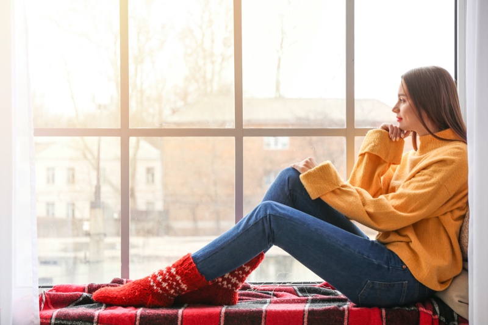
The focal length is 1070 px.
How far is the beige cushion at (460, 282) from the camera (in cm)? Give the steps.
Edges: (467, 208), (467, 320)
Physical span ≈ 34.6 cm
Span in pixels = 320 - 208 = 112 px
Depth = focal length * physical span / span in pixels = 1070 * 34.6 / 112 = 330.6 cm
